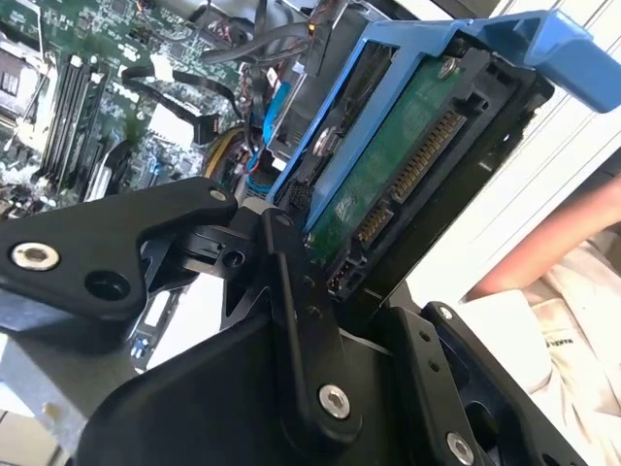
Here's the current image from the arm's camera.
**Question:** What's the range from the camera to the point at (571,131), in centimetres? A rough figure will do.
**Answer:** 43

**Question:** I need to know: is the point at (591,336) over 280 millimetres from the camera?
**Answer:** Yes

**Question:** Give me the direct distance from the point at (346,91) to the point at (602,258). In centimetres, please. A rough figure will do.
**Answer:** 86

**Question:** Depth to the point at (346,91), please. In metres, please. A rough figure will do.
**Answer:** 0.16

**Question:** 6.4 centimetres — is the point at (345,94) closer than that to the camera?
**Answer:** No

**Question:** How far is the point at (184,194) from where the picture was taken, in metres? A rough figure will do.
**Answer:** 0.10

